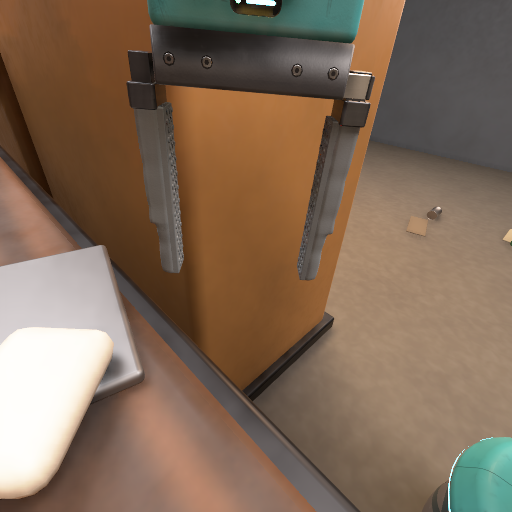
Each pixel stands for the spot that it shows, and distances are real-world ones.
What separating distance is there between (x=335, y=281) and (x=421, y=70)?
3.509m

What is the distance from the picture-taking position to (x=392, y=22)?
63.9 cm

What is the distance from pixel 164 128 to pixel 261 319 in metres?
0.713

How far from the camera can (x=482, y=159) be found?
11.295 ft

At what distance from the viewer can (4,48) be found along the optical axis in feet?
2.860

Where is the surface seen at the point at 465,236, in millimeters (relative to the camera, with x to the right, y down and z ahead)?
(1429, -133, 1990)

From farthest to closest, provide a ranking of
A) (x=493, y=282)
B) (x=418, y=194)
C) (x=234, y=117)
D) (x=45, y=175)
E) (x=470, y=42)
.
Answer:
(x=470, y=42), (x=418, y=194), (x=493, y=282), (x=45, y=175), (x=234, y=117)

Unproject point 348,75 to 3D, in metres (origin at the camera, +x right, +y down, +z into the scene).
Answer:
(0.039, -0.076, 0.122)

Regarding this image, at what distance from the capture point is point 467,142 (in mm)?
3483

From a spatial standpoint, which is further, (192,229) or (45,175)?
(45,175)

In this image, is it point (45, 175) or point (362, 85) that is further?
point (45, 175)

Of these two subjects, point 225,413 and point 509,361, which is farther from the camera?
point 509,361

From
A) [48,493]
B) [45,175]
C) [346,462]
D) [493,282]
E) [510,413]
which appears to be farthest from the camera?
[493,282]

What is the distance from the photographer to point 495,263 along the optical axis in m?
1.733

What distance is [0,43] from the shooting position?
88.3 centimetres

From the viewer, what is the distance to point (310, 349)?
115.1 centimetres

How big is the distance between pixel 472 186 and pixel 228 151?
3241 mm

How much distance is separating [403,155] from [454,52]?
1.152 m

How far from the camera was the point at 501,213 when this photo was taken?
2.342 m

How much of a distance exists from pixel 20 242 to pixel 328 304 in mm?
1282

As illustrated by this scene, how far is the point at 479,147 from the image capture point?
3.421 metres

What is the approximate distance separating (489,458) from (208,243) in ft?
2.032

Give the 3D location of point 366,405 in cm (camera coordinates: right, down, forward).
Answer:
(36.9, 50.0, 97.6)
